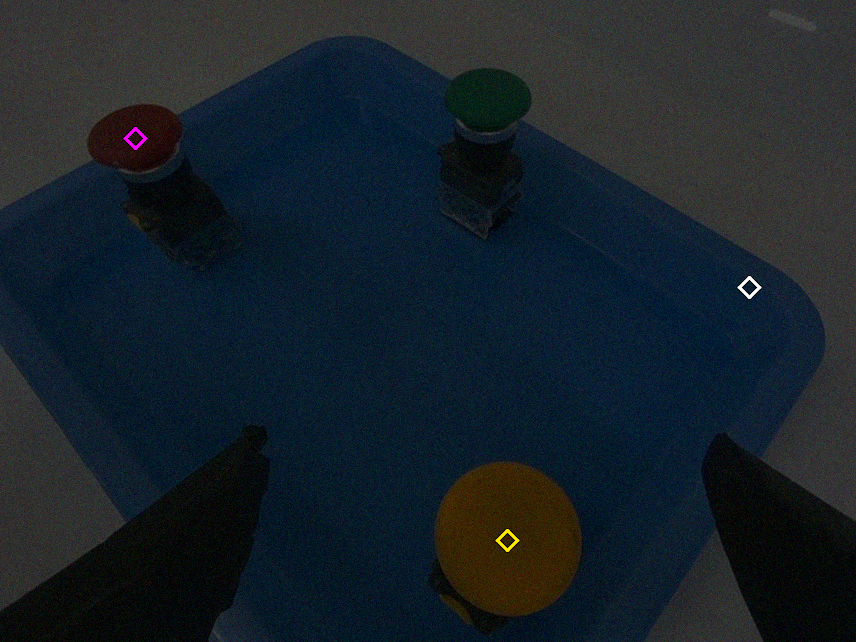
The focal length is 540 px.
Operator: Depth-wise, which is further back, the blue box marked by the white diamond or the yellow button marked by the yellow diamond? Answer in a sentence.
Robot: Given the blue box marked by the white diamond and the yellow button marked by the yellow diamond, the farther one from the lens is the blue box.
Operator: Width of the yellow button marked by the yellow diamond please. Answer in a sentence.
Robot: The yellow button marked by the yellow diamond is approximately 3.8 cm in width.
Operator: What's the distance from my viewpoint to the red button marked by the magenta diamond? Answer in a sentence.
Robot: Looking through the camera, the red button marked by the magenta diamond is about 21.8 cm away.
